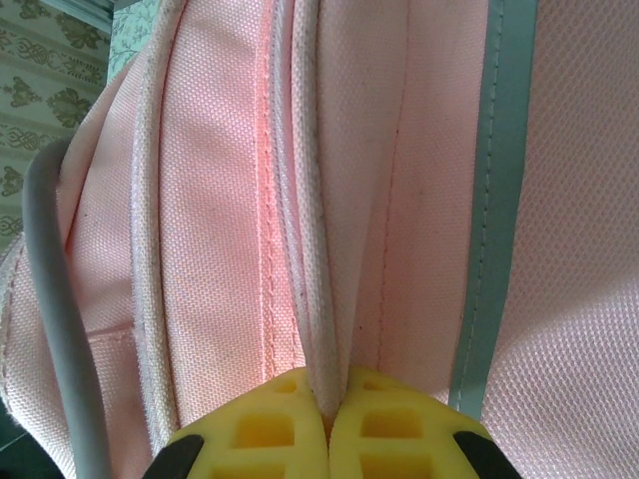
What depth does the camera see the spot at pixel (555, 337) at in mm? A rough figure will do. Answer in a sentence.

In this image, the depth of the spot at pixel (555, 337) is roughly 98 mm.

The spot at pixel (91, 30) is further than the spot at pixel (234, 180) by how much in mm? A rough figure will do. Answer in a sentence.

Relative to the camera, the spot at pixel (91, 30) is deeper than the spot at pixel (234, 180) by 592 mm.

If I'm looking through this camera, how far away is the spot at pixel (281, 161) in mm? A rough figure will do. Answer in a sentence.

The spot at pixel (281, 161) has a depth from the camera of 80 mm.

